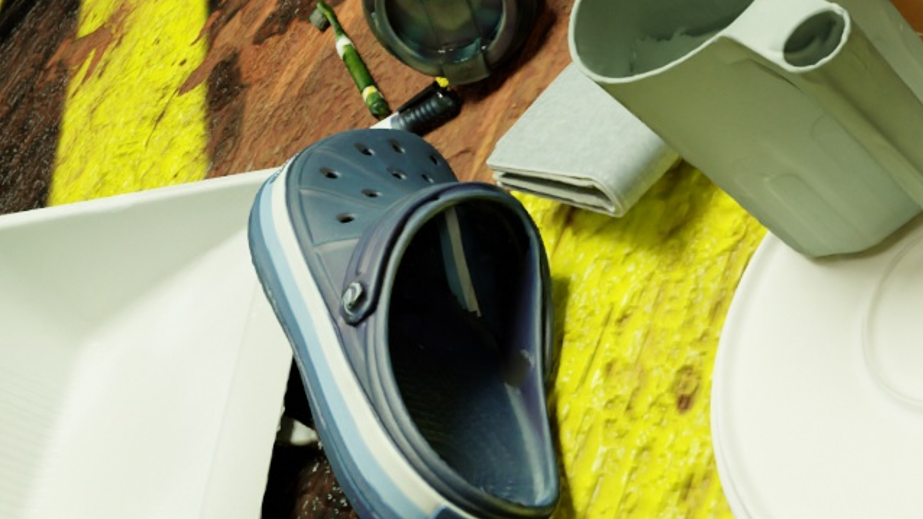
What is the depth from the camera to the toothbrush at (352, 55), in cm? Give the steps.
Edge pixels: (314, 4), (387, 117)
Physical span across the view: about 8.6 cm
Span in pixels = sqrt((387 - 314)^2 + (117 - 4)^2) = 135 px
Focal length: about 1330 px
Depth = focal length * physical span / span in pixels = 1330 * 8.6 / 135 = 84.7 cm
